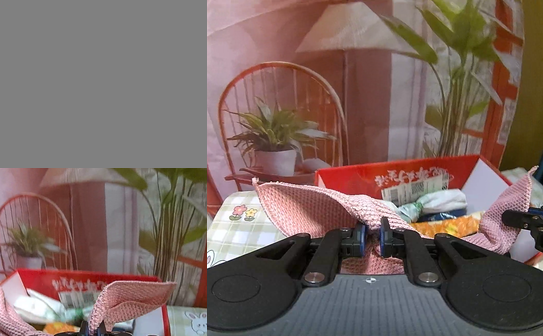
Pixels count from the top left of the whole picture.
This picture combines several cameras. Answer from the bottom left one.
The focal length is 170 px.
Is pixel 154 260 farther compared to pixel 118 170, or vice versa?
pixel 154 260

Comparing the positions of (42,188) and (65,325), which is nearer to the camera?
(65,325)

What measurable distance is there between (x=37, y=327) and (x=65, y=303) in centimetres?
8.1

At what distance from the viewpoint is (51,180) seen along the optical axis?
504 millimetres

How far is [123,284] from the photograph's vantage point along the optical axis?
0.140 metres

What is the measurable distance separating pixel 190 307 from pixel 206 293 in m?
0.069

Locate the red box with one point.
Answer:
(123,276)

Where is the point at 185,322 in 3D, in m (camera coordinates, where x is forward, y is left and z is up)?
(0.353, -0.202, -0.161)

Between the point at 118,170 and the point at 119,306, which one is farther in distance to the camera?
the point at 118,170

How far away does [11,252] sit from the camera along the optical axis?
26.82 inches

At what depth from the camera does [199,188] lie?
367 mm

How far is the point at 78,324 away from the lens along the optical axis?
295 mm

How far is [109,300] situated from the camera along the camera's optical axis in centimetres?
13.2

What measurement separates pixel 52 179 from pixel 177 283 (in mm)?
502

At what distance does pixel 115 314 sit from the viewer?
13.3 centimetres

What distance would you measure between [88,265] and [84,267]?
0.055 feet

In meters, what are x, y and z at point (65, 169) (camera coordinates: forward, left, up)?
(0.474, 0.110, 0.260)

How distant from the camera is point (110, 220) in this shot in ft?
1.596
